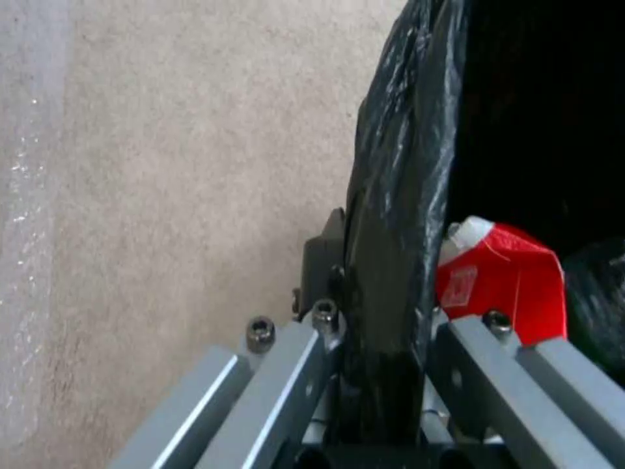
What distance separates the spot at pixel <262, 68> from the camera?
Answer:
16.2 in.
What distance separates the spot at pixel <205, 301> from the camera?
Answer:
13.0 in.
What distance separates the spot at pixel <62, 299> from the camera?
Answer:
12.3 in.
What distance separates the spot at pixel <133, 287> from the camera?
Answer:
12.8 in.
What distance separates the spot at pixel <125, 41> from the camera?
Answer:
15.4 in.
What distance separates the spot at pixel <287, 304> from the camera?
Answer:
13.4 in.
